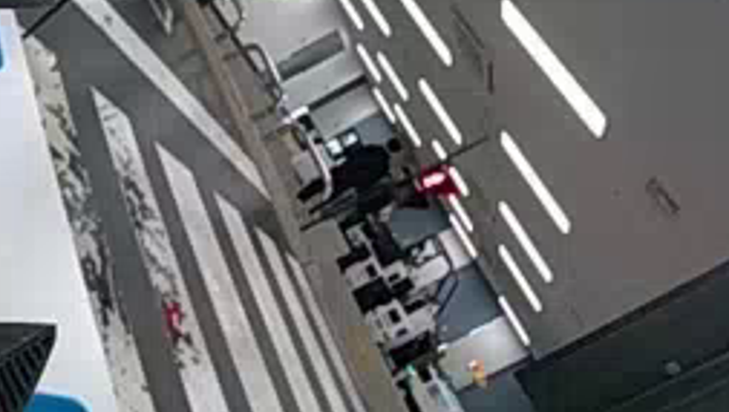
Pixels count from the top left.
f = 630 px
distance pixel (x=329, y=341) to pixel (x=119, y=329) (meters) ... 4.14
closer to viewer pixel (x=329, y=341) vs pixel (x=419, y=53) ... pixel (x=329, y=341)
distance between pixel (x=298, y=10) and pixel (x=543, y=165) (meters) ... 3.68
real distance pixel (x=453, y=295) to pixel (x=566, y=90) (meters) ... 5.48
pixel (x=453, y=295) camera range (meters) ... 9.76
